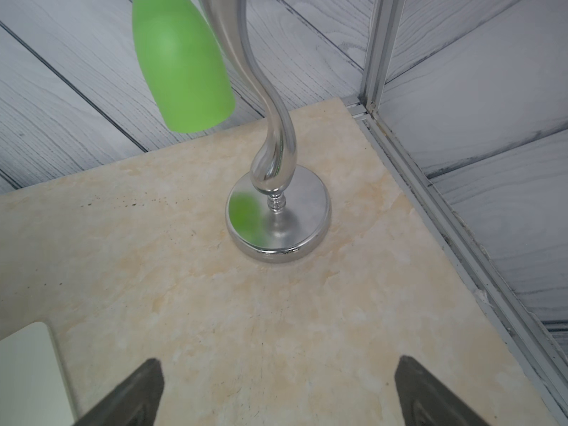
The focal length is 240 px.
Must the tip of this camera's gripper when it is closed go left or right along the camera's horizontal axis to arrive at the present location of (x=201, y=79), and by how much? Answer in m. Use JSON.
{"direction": "left", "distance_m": 0.072}

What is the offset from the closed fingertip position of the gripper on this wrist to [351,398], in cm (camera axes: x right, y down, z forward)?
(6.5, 11.0, 12.8)

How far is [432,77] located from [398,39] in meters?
0.077

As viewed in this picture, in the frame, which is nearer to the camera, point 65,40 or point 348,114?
point 65,40

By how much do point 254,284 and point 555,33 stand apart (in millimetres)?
369

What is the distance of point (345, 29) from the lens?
0.391 m

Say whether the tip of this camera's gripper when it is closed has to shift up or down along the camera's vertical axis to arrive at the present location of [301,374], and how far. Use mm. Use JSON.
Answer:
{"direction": "down", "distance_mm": 97}

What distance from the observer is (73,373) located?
249 millimetres

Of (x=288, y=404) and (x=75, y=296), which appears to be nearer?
(x=288, y=404)

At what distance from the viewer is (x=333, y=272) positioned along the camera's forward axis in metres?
0.283

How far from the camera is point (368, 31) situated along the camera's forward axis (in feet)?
1.327

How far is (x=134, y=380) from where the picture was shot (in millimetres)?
80

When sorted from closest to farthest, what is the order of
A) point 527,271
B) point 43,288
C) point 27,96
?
point 527,271 < point 43,288 < point 27,96

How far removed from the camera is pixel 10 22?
0.285 m

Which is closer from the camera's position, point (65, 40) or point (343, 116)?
point (65, 40)

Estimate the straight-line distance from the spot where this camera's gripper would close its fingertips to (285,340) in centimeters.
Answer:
17.4

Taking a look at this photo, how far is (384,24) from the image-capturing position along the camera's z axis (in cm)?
37.5

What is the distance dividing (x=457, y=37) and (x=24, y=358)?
0.616 m

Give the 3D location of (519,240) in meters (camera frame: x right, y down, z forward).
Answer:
(0.272, 0.030, 0.277)

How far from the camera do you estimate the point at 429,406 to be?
0.217 ft

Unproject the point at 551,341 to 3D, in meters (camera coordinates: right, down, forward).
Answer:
(0.281, 0.126, 0.247)

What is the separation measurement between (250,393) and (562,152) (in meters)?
0.379

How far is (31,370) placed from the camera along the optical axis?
0.246 m

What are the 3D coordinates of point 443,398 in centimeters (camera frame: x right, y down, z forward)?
(5.4, 5.8, 7.8)

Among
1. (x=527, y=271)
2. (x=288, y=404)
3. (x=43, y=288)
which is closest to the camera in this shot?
(x=288, y=404)

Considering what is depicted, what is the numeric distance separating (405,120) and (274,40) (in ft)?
0.779
